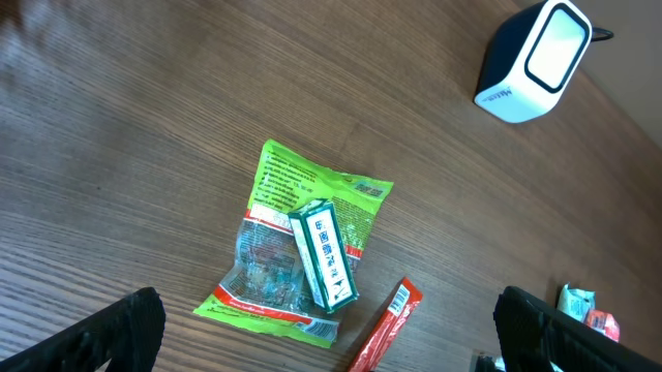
Input: left or right for the green box at x=313, y=221
Output: Left
Input: Which direction and how far sideways to align the fingertips with the green packet at x=261, y=300?
Output: 59 mm left
Input: You're looking through the wrist camera. How would you move to aim straight at the white barcode scanner at x=541, y=40?
Output: 235 mm right / 56 mm up
Input: Tell me whether the jaws would still fall short of the green box at x=313, y=221 once pushed 70 mm along their axis. Yes or no?
Output: Yes
